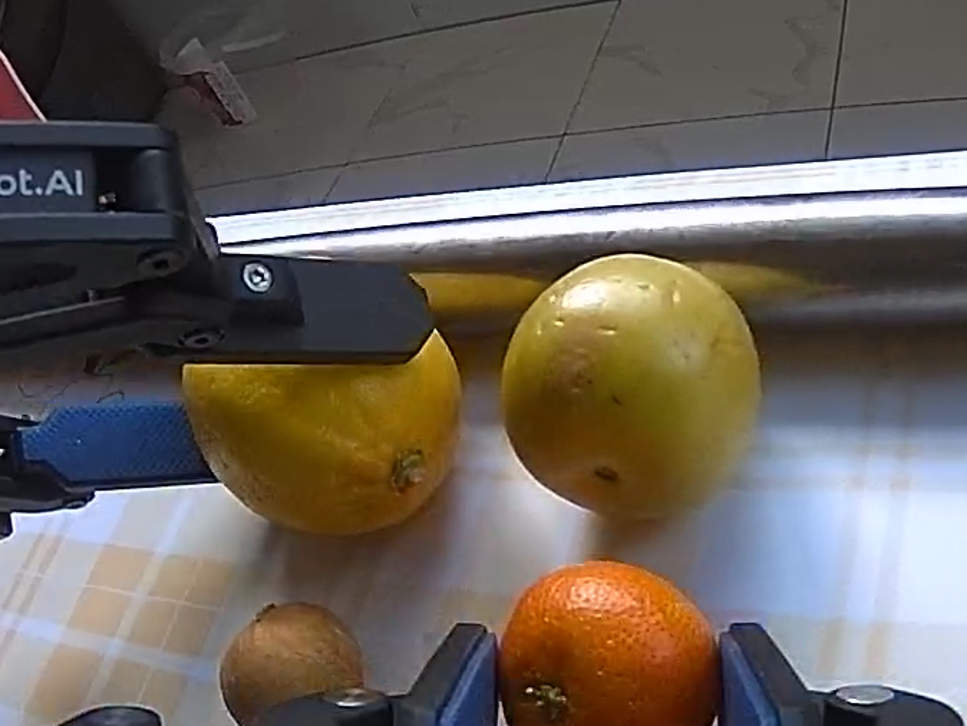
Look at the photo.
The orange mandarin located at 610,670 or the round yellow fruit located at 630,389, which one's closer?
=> The orange mandarin
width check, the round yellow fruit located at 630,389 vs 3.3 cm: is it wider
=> Yes
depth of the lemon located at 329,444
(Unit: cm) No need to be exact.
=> 19 cm
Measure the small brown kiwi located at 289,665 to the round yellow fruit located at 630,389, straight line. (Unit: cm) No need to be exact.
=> 8 cm
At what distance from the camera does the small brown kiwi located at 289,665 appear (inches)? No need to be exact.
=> 7 in
